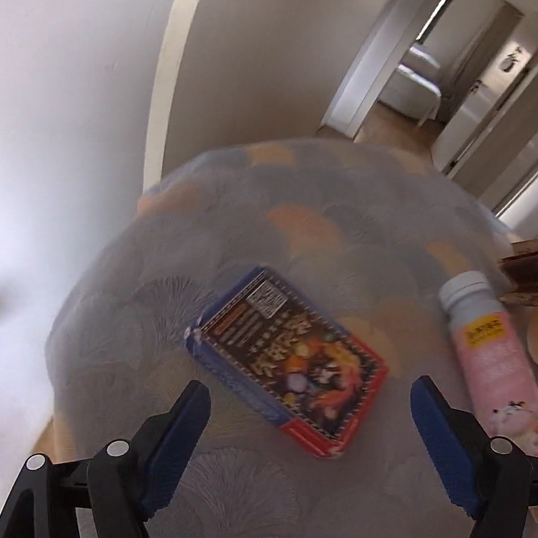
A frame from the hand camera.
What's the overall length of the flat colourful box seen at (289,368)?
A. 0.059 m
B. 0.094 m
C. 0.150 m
B
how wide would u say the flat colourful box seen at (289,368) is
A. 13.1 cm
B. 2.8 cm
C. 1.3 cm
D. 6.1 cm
D
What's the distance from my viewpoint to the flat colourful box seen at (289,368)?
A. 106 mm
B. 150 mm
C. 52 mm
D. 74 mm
B
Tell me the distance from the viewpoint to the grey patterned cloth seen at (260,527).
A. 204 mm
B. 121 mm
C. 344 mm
B
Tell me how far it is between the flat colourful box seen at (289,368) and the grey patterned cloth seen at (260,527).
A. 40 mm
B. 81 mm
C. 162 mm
B
